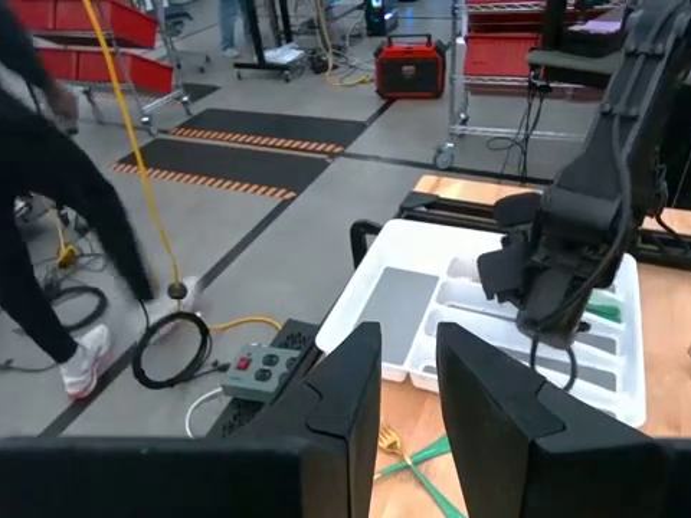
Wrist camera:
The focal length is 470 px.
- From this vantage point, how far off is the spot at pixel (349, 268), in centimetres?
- The camera is 210 cm from the spot at pixel (349, 268).
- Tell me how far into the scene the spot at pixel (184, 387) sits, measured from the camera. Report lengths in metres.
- Somewhere near 1.70 m.
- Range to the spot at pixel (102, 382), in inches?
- It's about 70 in away.
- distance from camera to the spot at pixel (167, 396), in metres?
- 1.68 m.
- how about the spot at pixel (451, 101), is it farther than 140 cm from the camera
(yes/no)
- yes
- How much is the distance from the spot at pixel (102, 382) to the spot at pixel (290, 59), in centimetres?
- Close to 348 cm.
